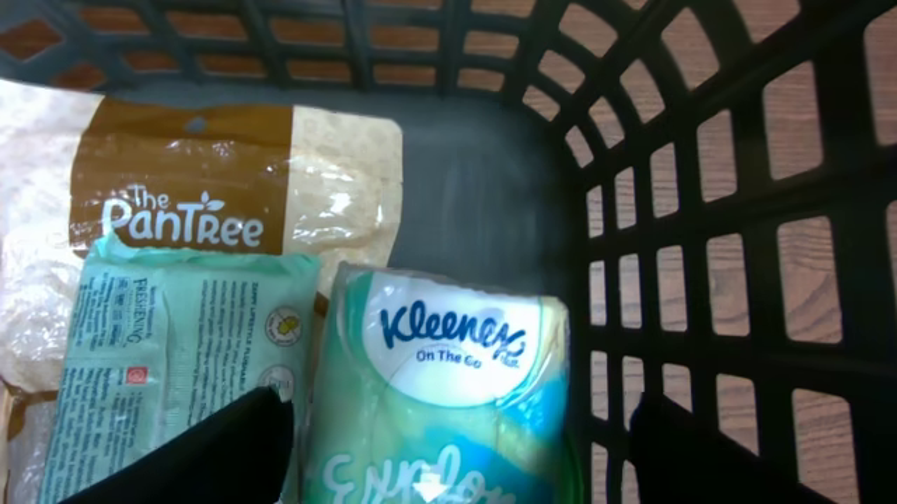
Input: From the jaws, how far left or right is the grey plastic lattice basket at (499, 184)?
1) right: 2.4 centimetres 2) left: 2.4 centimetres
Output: 1
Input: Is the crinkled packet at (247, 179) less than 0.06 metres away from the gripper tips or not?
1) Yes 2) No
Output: 2
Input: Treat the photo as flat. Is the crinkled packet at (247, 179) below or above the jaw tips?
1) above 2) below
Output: 1
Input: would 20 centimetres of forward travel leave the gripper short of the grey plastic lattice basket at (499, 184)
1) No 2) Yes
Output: 1
